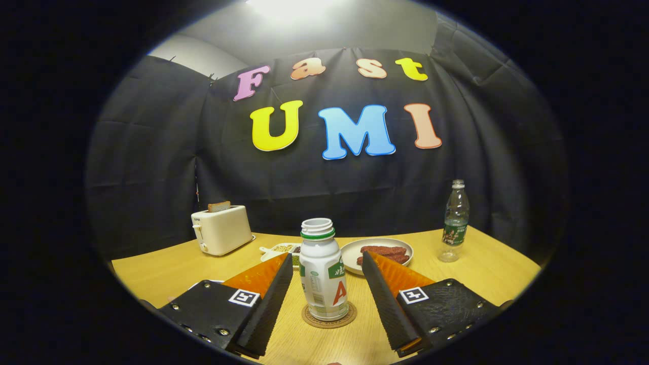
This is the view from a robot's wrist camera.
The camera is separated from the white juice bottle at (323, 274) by 149 mm.
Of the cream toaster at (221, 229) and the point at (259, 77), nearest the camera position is the cream toaster at (221, 229).
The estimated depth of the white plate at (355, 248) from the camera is 425 mm.
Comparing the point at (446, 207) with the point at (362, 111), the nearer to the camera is the point at (446, 207).
